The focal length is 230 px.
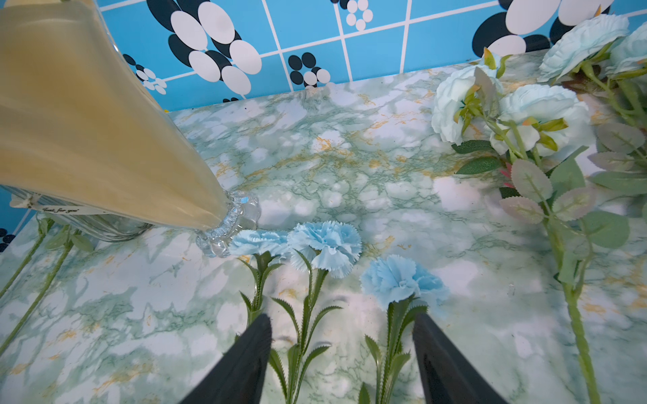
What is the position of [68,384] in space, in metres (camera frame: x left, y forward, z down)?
(0.301, 0.255, 0.196)

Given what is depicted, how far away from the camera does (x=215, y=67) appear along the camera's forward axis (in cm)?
42.4

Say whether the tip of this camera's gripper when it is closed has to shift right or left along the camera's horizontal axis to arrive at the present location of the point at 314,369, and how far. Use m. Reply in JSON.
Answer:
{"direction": "left", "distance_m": 0.020}

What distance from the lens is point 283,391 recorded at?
0.189 m

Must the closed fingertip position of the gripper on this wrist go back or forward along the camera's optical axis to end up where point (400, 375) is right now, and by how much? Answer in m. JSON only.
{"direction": "forward", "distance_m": 0.091}

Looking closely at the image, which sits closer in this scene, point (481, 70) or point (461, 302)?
point (461, 302)

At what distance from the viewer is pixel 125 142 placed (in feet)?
0.527

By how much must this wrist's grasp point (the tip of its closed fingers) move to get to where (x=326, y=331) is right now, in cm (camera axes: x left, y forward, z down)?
(1.0, 12.0, 6.9)

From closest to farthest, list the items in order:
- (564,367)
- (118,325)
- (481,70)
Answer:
(564,367) < (481,70) < (118,325)

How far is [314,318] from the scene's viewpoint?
22.3 cm

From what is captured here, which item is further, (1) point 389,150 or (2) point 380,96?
(2) point 380,96

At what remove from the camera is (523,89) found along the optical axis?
0.222m

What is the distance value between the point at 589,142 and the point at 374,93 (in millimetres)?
268

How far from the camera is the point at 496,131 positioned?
228 mm

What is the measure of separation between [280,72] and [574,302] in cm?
46.9

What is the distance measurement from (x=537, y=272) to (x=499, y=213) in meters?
0.057

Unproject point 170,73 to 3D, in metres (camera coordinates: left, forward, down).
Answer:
(0.330, 0.447, -0.230)

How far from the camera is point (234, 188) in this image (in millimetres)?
346

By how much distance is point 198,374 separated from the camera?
8.89 inches

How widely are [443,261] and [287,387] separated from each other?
0.173 metres

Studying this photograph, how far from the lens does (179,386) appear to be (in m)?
0.224

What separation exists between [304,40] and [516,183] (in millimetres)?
350

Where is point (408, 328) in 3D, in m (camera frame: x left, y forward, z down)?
(-0.064, 0.199, 0.108)

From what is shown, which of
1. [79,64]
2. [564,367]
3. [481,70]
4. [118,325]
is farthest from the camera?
[118,325]

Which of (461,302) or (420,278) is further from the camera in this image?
(461,302)

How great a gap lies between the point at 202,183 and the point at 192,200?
0.018 metres

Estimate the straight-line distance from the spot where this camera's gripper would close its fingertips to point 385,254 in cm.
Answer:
15.2
